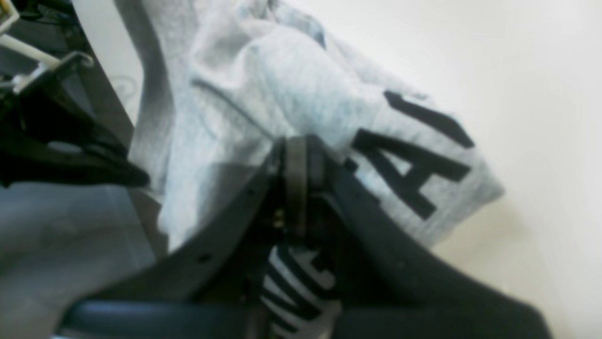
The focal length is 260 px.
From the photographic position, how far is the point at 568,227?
0.107 m

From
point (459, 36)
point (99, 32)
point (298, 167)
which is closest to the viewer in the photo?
point (298, 167)

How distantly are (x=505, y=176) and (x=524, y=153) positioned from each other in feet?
0.042

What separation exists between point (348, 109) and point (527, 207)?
9.1cm

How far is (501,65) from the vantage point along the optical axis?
4.80 inches

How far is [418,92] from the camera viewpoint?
0.448 feet

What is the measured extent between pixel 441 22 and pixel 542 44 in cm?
4.6

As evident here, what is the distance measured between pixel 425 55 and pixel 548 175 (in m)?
0.080

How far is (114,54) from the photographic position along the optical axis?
11.03 inches

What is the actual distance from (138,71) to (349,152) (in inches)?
10.09

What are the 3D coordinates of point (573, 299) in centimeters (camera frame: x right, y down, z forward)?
(11.3, 5.4, 10.5)

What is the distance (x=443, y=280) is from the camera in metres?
0.052

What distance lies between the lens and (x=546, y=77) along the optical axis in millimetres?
114

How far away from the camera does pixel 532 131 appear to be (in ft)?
0.377

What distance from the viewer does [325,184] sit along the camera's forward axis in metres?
0.088

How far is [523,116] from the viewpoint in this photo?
117 mm

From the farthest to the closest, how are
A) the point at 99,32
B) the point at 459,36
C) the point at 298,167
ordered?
1. the point at 99,32
2. the point at 459,36
3. the point at 298,167

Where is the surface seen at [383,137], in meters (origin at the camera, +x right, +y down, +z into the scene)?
(0.033, -0.013, 0.103)

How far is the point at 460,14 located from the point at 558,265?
12.6 centimetres

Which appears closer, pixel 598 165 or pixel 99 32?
pixel 598 165

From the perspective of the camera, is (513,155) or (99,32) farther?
(99,32)

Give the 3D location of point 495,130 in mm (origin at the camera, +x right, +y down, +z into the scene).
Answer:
(92, -19, 121)

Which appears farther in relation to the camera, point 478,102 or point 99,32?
point 99,32
